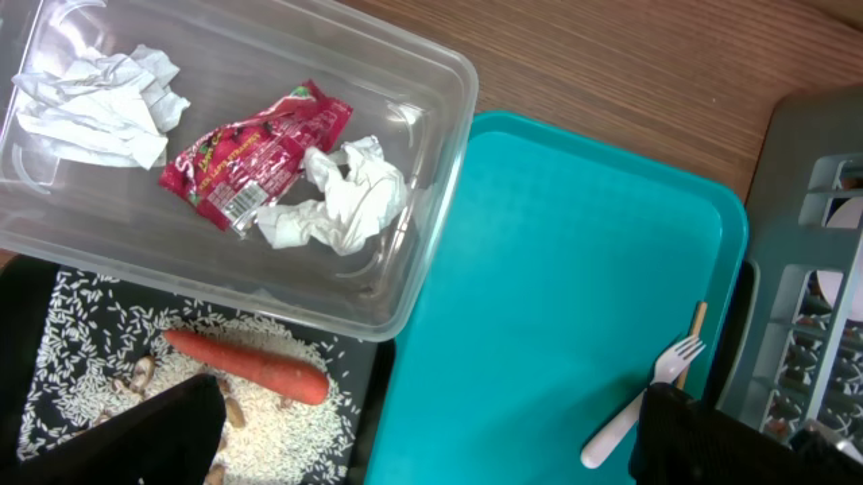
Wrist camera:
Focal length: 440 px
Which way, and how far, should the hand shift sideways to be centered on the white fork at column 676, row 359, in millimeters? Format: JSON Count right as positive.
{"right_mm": 234}

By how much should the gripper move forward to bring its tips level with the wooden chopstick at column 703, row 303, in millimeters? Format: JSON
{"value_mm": 282}

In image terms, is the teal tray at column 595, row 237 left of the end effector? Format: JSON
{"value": false}

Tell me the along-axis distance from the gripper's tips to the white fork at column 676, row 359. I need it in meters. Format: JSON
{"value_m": 0.257}

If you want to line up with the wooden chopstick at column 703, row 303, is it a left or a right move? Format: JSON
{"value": "right"}

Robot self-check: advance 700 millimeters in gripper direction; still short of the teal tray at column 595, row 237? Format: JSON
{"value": false}

